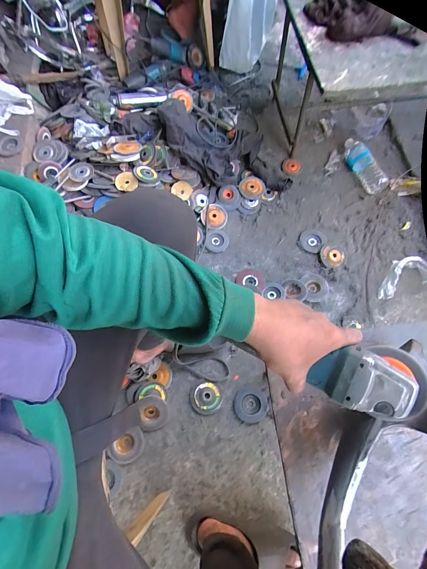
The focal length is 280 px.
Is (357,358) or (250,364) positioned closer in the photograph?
(357,358)

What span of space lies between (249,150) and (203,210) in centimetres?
31.3

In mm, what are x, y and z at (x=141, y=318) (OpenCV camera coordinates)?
(-73, 34, 280)

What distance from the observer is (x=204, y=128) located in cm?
113.3

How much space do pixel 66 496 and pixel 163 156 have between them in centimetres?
103.8

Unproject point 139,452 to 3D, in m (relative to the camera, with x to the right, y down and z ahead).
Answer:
(-0.205, 0.464, 0.766)

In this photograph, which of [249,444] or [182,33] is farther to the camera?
[182,33]

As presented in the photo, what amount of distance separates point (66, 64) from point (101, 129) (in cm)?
55.3

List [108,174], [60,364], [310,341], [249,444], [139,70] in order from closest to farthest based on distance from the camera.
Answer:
[60,364] < [310,341] < [249,444] < [108,174] < [139,70]

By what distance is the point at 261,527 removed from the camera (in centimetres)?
68.3

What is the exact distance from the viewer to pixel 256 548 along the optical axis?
617 mm

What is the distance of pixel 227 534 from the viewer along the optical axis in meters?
0.62

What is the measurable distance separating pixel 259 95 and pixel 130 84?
0.61 metres

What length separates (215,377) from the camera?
0.84 meters

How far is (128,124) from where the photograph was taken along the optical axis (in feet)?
3.37

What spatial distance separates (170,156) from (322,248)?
0.65 m

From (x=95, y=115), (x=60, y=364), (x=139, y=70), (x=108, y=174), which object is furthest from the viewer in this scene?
(x=139, y=70)

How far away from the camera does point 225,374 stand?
0.84m

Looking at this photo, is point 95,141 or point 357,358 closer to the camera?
point 357,358

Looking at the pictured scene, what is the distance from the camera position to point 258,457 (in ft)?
2.51

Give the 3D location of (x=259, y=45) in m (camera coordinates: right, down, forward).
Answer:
(0.218, -1.129, 1.306)

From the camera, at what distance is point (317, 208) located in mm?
1035

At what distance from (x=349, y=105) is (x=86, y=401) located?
4.624 feet
